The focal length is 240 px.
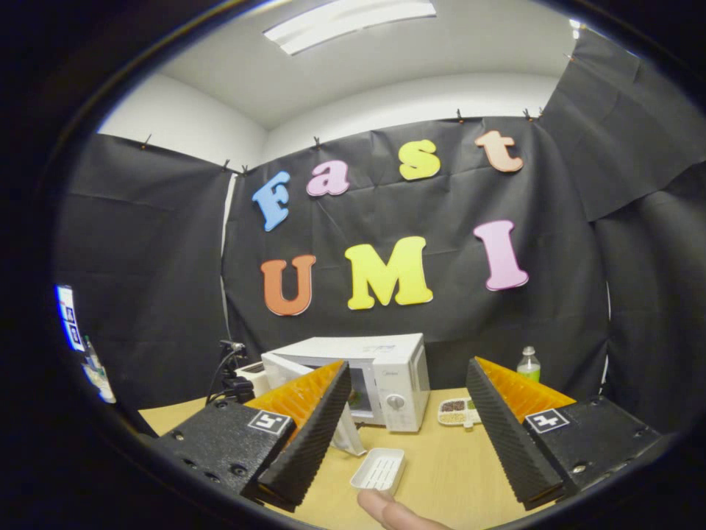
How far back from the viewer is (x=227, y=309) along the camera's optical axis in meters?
1.120

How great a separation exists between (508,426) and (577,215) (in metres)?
1.049

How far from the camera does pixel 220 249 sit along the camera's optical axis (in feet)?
3.896

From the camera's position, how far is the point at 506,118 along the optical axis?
31.80 inches

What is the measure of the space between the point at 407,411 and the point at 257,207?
1269 millimetres

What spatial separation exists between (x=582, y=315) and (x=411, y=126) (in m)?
1.282

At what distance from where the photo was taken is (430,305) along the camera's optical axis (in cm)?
83.3

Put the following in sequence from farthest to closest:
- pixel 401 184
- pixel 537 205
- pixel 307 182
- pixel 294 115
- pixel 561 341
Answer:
pixel 294 115 > pixel 307 182 > pixel 401 184 > pixel 537 205 > pixel 561 341

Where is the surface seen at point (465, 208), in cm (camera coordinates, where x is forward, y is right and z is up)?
(83.5, 44.0, 26.2)

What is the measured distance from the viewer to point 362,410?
53.7 centimetres

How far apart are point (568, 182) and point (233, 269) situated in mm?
1712

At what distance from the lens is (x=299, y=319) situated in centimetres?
102.8

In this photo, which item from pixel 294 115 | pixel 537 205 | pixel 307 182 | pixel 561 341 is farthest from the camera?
pixel 294 115

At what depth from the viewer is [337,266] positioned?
1017 mm

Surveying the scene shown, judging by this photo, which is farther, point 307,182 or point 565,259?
point 307,182

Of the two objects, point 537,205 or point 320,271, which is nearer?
point 537,205

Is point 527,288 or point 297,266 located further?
point 297,266

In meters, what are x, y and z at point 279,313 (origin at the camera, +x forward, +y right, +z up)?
(1.057, -0.355, -0.256)

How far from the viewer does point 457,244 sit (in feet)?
2.738

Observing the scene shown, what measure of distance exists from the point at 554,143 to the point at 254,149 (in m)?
2.414

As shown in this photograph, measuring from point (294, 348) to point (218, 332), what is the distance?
0.658 metres

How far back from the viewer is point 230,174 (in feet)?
4.276

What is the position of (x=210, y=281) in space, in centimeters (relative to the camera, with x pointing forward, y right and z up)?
(111.3, -78.8, -9.4)
